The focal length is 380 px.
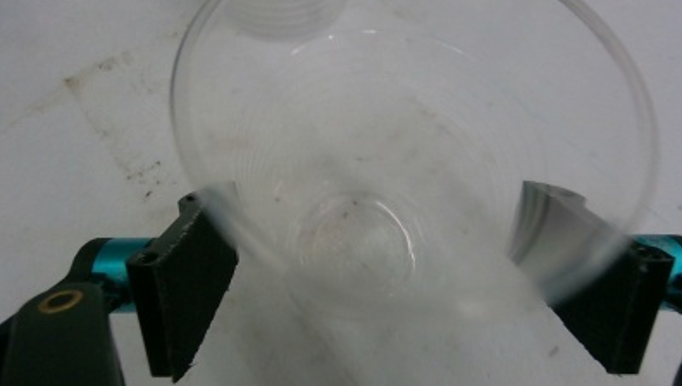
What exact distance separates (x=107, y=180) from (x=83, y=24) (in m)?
0.091

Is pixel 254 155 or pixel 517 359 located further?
pixel 254 155

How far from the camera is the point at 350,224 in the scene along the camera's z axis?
14.4cm

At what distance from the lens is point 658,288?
6.7 centimetres

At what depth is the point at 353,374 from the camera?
0.402 ft

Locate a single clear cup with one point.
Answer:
(350,240)

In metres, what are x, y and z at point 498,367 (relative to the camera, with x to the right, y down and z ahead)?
(0.053, 0.058, 0.126)

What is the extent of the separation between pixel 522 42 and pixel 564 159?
0.227ft

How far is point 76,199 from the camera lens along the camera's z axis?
0.464ft

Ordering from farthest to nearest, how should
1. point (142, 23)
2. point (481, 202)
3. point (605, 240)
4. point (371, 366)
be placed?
point (142, 23), point (481, 202), point (371, 366), point (605, 240)

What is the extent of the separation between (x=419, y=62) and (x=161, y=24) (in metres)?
0.129

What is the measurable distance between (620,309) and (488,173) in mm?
92

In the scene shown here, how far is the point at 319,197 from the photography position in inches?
5.82

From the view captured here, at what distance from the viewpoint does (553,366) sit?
12.7 centimetres

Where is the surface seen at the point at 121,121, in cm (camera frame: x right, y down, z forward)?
(-9.4, -3.1, 15.7)

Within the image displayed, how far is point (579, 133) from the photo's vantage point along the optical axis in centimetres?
16.9

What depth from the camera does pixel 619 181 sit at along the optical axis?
0.159m

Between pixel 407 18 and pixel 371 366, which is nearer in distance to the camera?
pixel 371 366
